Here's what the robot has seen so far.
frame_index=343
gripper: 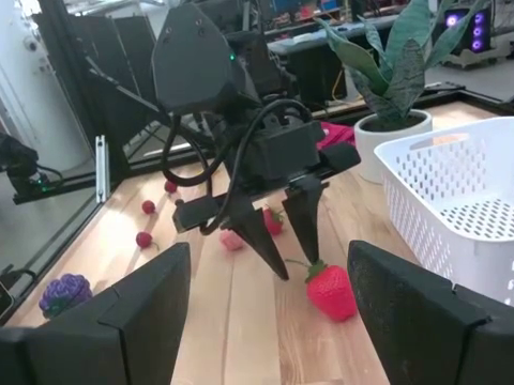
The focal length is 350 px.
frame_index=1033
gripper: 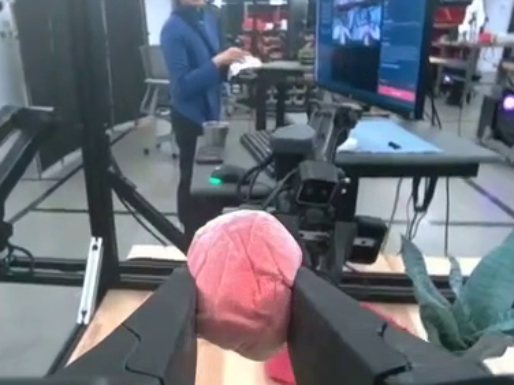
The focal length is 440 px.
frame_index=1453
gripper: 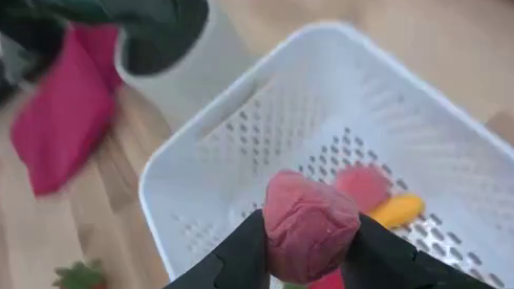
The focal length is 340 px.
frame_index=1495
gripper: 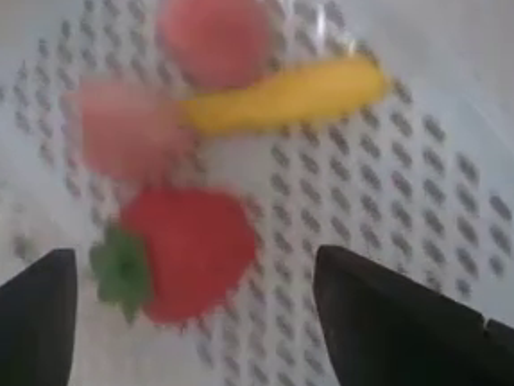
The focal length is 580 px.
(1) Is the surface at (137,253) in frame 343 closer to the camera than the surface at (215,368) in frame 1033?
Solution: yes
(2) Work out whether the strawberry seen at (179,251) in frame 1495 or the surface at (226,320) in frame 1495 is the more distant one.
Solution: the surface at (226,320) in frame 1495
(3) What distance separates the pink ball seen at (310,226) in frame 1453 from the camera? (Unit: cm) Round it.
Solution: approximately 8 centimeters
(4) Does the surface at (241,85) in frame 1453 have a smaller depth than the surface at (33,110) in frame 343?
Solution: yes
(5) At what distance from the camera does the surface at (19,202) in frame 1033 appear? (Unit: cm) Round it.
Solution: approximately 336 centimeters
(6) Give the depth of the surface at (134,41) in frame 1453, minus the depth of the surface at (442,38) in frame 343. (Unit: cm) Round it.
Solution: -12 centimeters
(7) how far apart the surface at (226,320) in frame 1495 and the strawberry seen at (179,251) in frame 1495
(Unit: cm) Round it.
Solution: approximately 5 centimeters
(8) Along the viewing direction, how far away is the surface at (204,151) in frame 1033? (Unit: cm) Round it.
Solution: approximately 142 centimeters
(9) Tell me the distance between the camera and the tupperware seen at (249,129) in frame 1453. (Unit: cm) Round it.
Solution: approximately 22 centimeters
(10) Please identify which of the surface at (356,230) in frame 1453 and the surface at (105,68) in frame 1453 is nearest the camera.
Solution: the surface at (356,230) in frame 1453
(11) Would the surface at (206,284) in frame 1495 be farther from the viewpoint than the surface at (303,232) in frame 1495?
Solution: no
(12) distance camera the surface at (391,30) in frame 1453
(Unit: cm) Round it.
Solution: approximately 27 centimeters
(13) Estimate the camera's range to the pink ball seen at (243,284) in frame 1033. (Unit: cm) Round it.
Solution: approximately 10 centimeters
